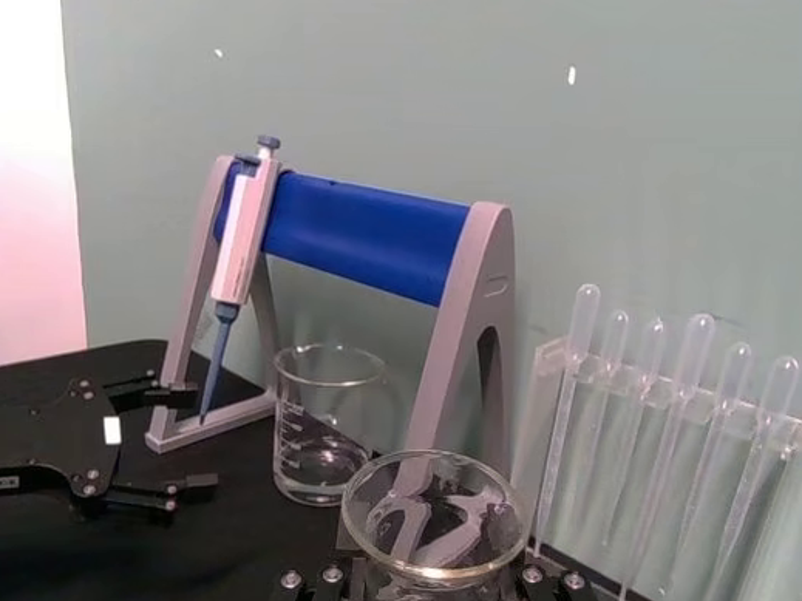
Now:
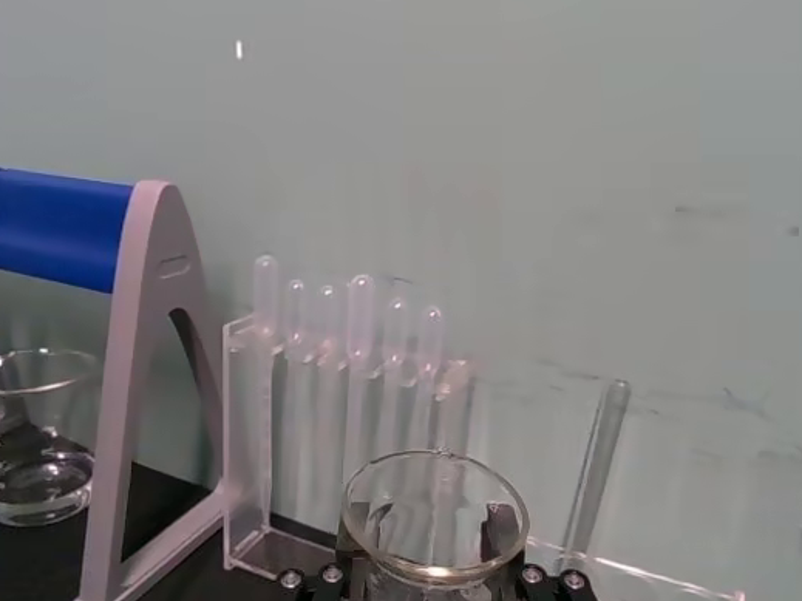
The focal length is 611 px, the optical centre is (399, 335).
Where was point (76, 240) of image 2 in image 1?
[406, 252]
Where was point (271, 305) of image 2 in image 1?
[586, 333]
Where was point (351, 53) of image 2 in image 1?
[706, 81]
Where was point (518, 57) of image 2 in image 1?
out of view
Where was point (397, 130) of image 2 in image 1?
[750, 163]
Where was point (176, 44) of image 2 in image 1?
[506, 70]
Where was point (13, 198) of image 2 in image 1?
[349, 210]
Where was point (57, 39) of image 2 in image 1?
[387, 65]
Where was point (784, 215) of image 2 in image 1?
out of view
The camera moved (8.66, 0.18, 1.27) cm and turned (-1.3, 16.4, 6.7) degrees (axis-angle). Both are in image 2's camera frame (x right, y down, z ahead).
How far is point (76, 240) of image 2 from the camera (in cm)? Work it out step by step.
In image 1: (406, 252)
Lens distortion: small
Corrected for the turn = (406, 252) rotated by (1.3, -16.4, -6.7) degrees = (216, 244)
Disparity in x = 216 − 76 = 140 px
Pixels from centre = 216 − 399 = -183 px
Depth = (focal length × move right − pixels from centre × move ahead) / disparity = (611 × 8.66 − (-183) × 1.27) / 140 = (5291.26 − (-232.41)) / 140 = 5523.67 / 140 = 39.5 cm
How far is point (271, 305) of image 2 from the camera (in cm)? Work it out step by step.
In image 1: (586, 333)
Lens distortion: small
Corrected for the turn = (586, 333) rotated by (1.3, -16.4, -6.7) degrees = (404, 309)
Disparity in x = 404 − 271 = 133 px
Pixels from centre = 404 − 399 = 5 px
Depth = (focal length × move right − pixels from centre × move ahead) / disparity = (611 × 8.66 − 5 × 1.27) / 133 = (5291.26 − 6.35) / 133 = 5284.91 / 133 = 39.7 cm
